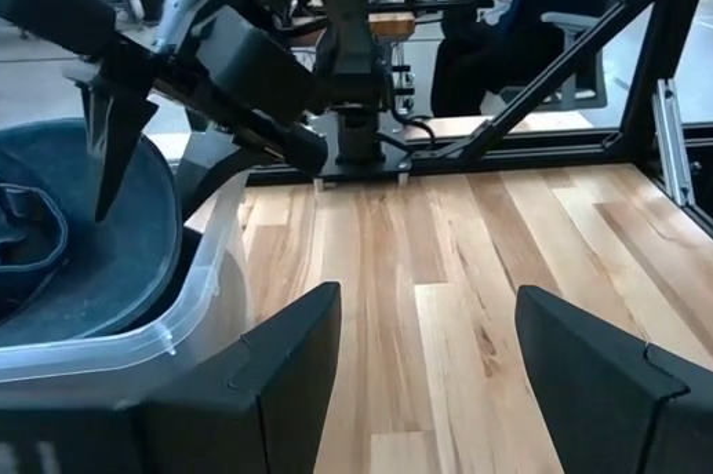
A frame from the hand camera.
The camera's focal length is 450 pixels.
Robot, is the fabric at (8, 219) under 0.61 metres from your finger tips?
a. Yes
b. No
a
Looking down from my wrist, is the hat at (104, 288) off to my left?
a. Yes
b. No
a
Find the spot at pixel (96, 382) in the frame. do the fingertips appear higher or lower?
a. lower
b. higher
b
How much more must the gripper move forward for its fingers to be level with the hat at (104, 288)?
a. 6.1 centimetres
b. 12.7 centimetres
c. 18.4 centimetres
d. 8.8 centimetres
b
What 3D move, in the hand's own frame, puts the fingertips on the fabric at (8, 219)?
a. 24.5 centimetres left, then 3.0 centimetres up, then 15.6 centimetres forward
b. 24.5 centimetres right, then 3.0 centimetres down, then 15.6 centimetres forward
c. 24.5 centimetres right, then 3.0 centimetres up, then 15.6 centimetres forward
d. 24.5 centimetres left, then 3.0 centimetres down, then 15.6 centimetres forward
d
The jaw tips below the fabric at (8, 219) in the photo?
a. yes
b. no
a
